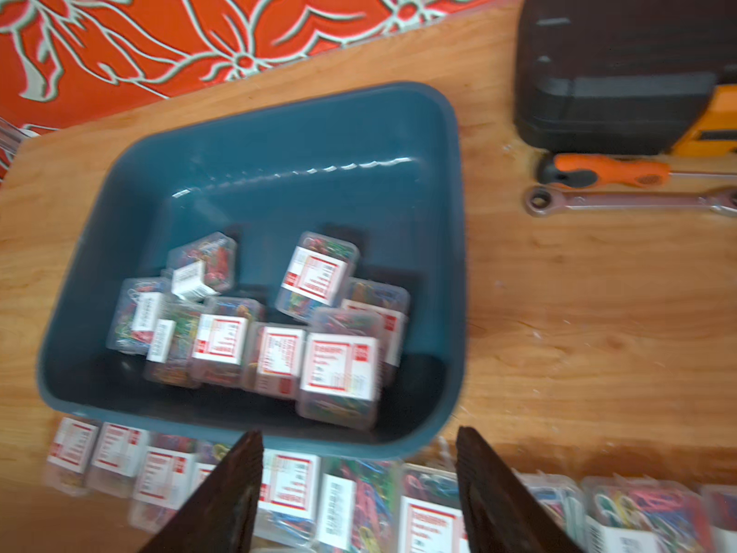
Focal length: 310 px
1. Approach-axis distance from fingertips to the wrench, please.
~17.3 cm.
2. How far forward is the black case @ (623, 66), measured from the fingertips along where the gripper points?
~17.2 cm.
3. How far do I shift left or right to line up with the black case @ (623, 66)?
Right 16.8 cm.
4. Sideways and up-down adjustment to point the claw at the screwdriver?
Right 15.5 cm, up 4.6 cm.
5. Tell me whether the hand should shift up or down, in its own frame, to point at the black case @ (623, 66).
Up.
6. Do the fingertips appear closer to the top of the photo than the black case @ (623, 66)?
No.
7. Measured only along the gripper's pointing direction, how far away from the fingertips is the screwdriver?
~17.6 cm.
